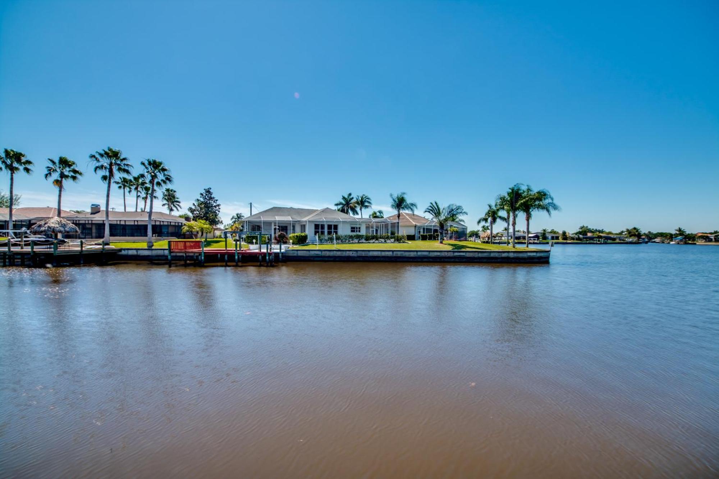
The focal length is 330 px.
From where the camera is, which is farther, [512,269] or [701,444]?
[512,269]

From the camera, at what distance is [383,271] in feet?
85.9

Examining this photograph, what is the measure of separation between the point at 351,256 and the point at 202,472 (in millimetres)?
28368

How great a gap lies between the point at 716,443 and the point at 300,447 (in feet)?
19.5

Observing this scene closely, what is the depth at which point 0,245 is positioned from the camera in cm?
3338

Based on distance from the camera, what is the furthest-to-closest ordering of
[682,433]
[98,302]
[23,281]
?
[23,281], [98,302], [682,433]

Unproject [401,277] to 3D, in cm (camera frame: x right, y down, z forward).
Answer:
(290, 267, 2256)

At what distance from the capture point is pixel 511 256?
3409cm

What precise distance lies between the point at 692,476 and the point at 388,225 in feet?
169

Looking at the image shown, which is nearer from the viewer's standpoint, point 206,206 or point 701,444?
point 701,444

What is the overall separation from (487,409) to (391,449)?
6.69 ft

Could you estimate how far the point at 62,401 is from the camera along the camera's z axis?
5633 mm

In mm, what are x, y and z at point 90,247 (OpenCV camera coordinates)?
(-26412, 810, 31922)

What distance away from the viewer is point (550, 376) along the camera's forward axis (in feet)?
22.5

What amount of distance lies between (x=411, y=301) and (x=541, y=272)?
58.6 feet

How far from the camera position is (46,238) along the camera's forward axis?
33.1 metres

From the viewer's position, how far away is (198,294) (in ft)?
52.5

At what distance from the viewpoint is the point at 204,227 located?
4578 centimetres

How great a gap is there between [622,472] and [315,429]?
4.03 metres

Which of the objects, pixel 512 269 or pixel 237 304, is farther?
pixel 512 269

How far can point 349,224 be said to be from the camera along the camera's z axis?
4419cm

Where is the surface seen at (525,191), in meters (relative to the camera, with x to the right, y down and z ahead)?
(22.70, -6.59, 44.56)

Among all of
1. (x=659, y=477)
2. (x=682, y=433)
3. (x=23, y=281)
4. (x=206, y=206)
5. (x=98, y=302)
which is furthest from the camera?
(x=206, y=206)
